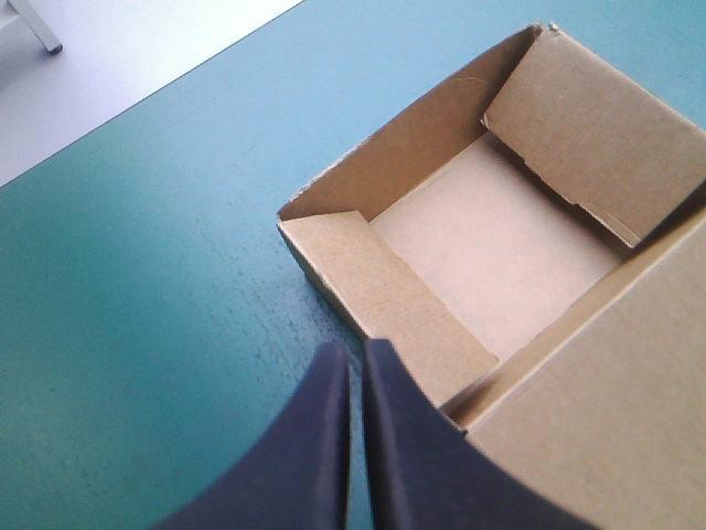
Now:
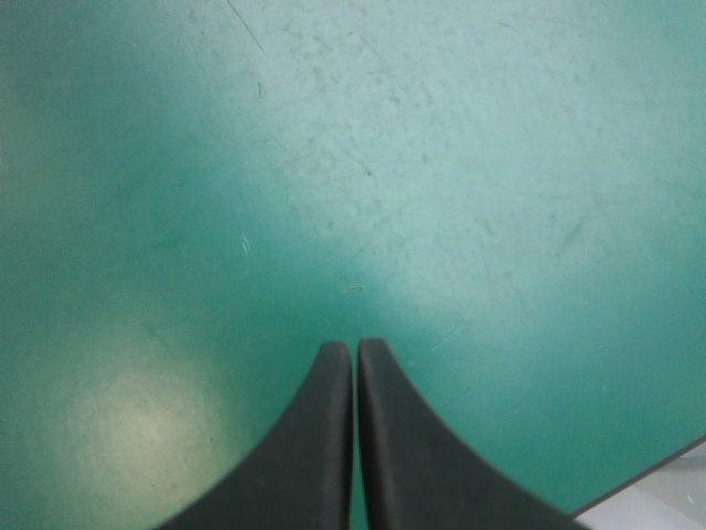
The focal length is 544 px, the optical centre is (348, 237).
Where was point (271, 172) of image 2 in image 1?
out of view
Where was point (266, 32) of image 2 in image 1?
out of view
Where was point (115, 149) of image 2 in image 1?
out of view
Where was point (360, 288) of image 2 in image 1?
out of view
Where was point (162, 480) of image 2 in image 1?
out of view
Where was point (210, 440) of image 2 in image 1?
out of view
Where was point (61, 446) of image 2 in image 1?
out of view
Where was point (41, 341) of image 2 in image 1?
out of view
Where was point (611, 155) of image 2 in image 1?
out of view
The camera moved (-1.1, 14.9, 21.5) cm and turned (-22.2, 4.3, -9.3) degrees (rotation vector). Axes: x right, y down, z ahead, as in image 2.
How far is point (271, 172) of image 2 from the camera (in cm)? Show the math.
Same point in image 1: out of view, so can't triangulate
Estimated depth ≈ 24.3 cm
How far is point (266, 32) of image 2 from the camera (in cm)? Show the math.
Same point in image 1: out of view, so can't triangulate
Estimated depth ≈ 24.7 cm
